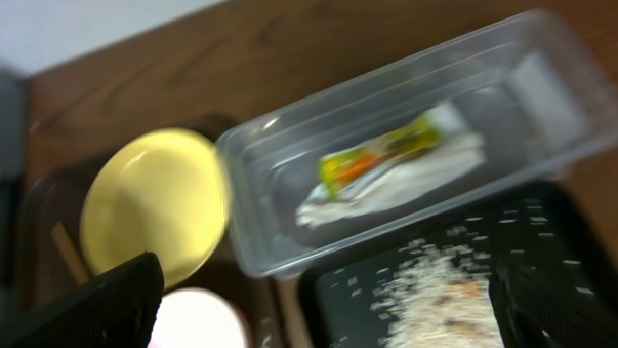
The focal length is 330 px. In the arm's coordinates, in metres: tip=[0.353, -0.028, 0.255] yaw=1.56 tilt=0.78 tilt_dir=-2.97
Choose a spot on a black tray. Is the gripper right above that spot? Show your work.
Black tray: pixel (339, 316)
Going straight down, the gripper lands at: (368, 279)
Gap right in the picture ~ -0.031 m
Gap up in the picture ~ -0.035 m
Picture right, in the arm's axes = (cos(yaw), sin(yaw)) = (cos(1.56), sin(1.56)) = (0.011, 1.000)
Picture up, in the arm's axes = (-sin(yaw), cos(yaw)) = (-1.000, 0.011)
Move = gap right * picture right + gap up * picture up = -0.031 * (0.011, 1.000) + (-0.035) * (-1.000, 0.011) = (0.035, -0.031) m
Goal = tip + move = (0.353, -0.028) + (0.035, -0.031) = (0.388, -0.059) m
Distance to move = sqrt(0.035**2 + (-0.031)**2) = 0.047 m
Lined up (within 0.02 m)? 0.047 >= 0.02, so no
